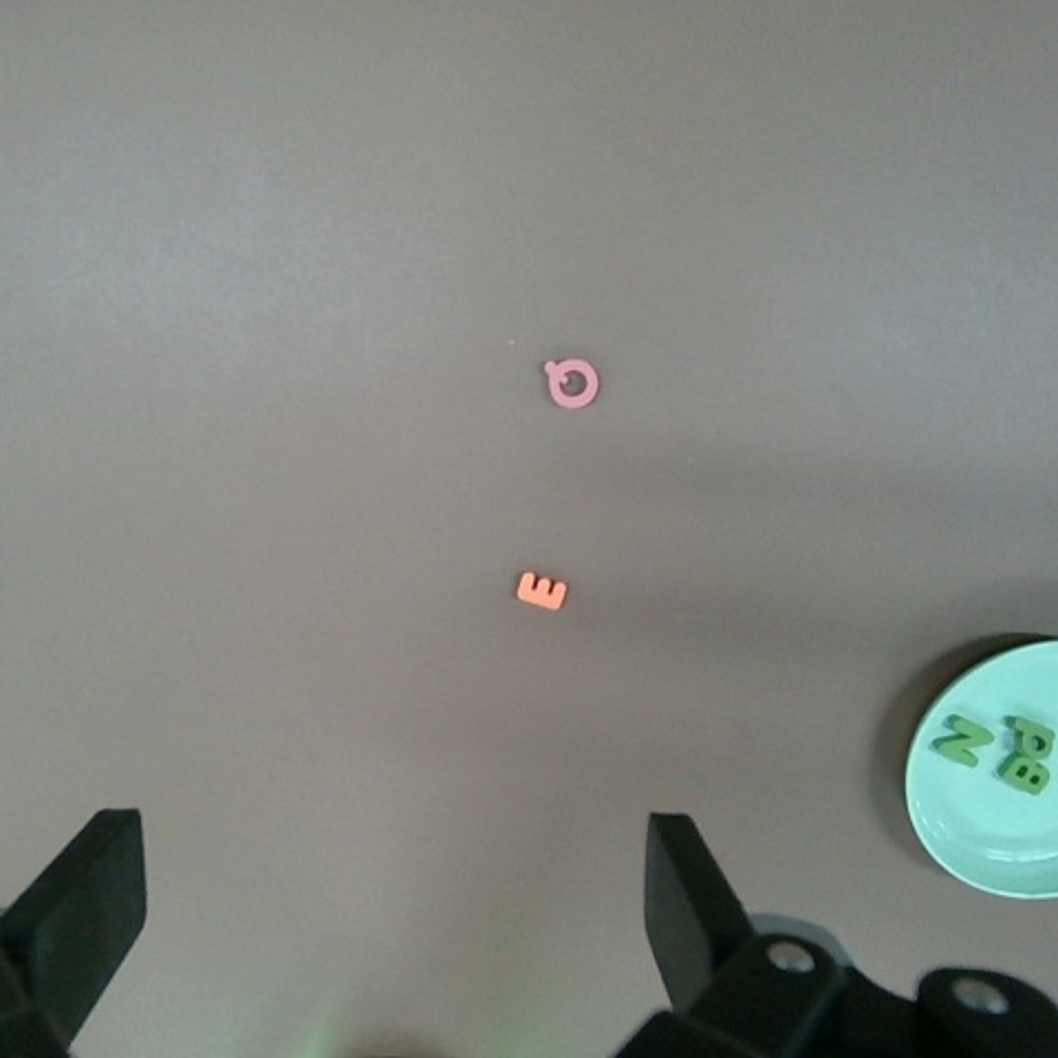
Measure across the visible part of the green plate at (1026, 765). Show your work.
Physical span ≈ 19.0 cm
Opposite edges: (1026, 646), (1026, 898)
Apparent span = 898 - 646 = 252 px
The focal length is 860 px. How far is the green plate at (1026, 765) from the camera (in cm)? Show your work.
Distance = focal length * physical span / apparent span = 860 * 19.0 / 252 = 64.8 cm
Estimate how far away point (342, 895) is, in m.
0.678
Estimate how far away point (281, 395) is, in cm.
59.6
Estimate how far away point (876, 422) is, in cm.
58.1
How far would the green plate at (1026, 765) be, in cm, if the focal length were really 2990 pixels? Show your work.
Distance = focal length * physical span / apparent span = 2990 * 19.0 / 252 = 225.4 cm
